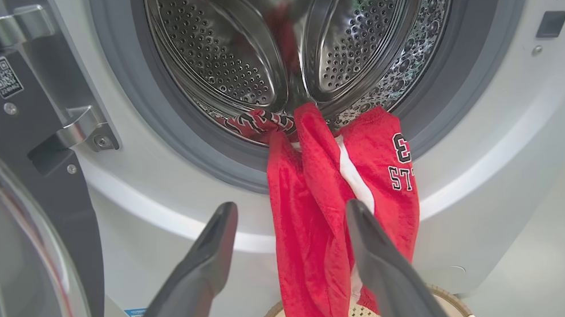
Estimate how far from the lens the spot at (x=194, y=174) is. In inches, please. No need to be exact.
11 in.
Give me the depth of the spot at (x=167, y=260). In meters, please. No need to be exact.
0.31 m.
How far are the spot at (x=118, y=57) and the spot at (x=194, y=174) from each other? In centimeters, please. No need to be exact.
12 cm.
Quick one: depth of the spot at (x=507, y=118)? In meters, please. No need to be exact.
0.26 m.
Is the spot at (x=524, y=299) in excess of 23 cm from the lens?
Yes.
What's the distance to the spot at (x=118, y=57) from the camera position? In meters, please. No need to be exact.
0.20 m.
